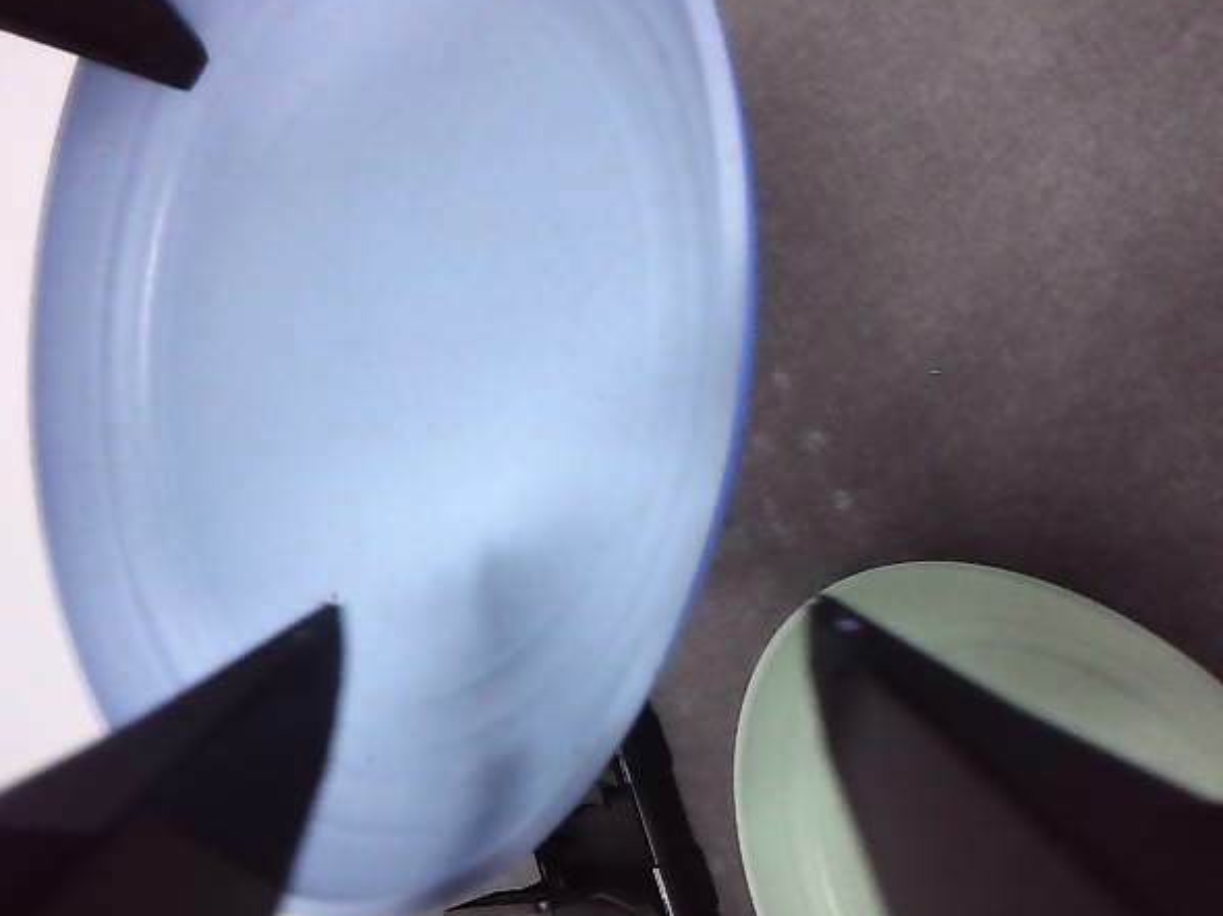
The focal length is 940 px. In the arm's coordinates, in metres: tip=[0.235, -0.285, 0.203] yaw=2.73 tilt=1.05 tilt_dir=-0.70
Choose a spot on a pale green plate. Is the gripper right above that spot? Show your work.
Pale green plate: pixel (1041, 645)
Spot straight below the gripper: (587, 628)
Offset right in the image ≈ -0.045 m, ignoring height (the point only appears right of the landing spot because of the viewpoint)
Offset up in the image ≈ -0.046 m
Image right, in the arm's axes = (cos(yaw), sin(yaw)) = (cos(2.73), sin(2.73)) = (-0.916, 0.400)
Image up, in the arm's axes = (-sin(yaw), cos(yaw)) = (-0.400, -0.916)
Move = offset right × image right + offset up × image up = -0.045 × (-0.916, 0.400) + (-0.046) × (-0.400, -0.916) = (0.060, 0.024) m
New position = tip + move = (0.235, -0.285) + (0.060, 0.024) = (0.295, -0.261) m
Length of the move = √(0.060² + 0.024²) = 0.065 m
Lined up (within 0.02 m)? 0.065 ≥ 0.02, so no
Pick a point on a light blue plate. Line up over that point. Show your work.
Light blue plate: pixel (396, 309)
Spot straight below the gripper: (587, 628)
Offset right in the image ≈ -0.056 m
Offset up in the image ≈ 0.046 m
Image right, in the arm's axes = (cos(yaw), sin(yaw)) = (cos(2.73), sin(2.73)) = (-0.916, 0.400)
Image up, in the arm's axes = (-sin(yaw), cos(yaw)) = (-0.400, -0.916)
Move = offset right × image right + offset up × image up = -0.056 × (-0.916, 0.400) + 0.046 × (-0.400, -0.916) = (0.033, -0.065) m
New position = tip + move = (0.235, -0.285) + (0.033, -0.065) = (0.268, -0.350) m
Length of the move = √(0.033² + (-0.065)²) = 0.073 m
Lined up before moving (within 0.02 m)? 0.073 ≥ 0.02, so no
